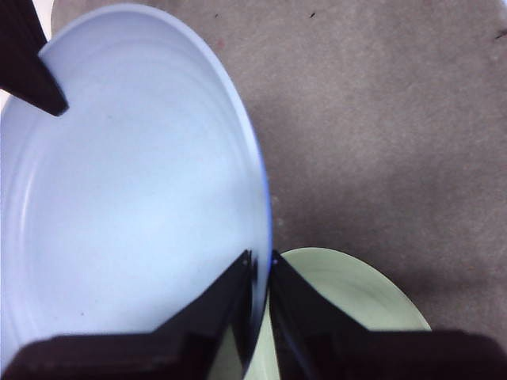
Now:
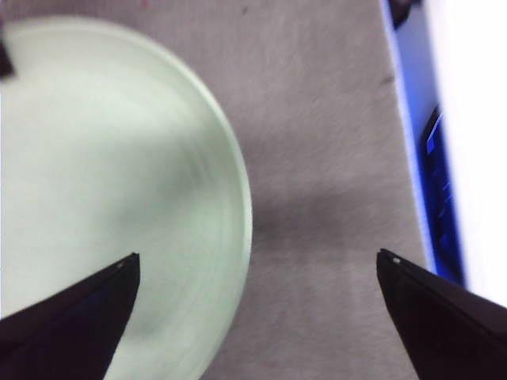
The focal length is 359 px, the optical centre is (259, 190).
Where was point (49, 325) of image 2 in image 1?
on the gripper
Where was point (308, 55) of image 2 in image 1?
[390, 36]
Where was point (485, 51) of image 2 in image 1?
out of view
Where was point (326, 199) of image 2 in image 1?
[446, 202]
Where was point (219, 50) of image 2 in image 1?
[293, 63]
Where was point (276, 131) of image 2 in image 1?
[366, 132]
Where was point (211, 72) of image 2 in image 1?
[287, 88]
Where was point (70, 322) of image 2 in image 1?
on the gripper
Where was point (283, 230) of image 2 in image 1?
[394, 249]
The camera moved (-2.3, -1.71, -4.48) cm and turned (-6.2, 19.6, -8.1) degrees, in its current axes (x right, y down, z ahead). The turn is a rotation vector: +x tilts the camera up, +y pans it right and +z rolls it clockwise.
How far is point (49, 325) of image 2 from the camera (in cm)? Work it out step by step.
In image 1: it moves with the camera, so can't triangulate
Depth by eye ≈ 8.2 cm
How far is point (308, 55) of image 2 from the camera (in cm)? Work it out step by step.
In image 1: (390, 36)
Lens distortion: small
With the camera's turn undone = (390, 36) rotated by (6.2, -19.6, 8.1) degrees = (287, 12)
Parallax in y = 12 − 55 = -43 px
Pixels from centre = 12 − 190 = -178 px
Depth = (focal length × move down − pixels from centre × move ahead) ÷ parallax = (359 × (-1.71) − (-178) × (-4.48)) ÷ (-43) = (-613.89 − 797.44) ÷ (-43) = -1411.33 ÷ (-43) = 32.8 cm
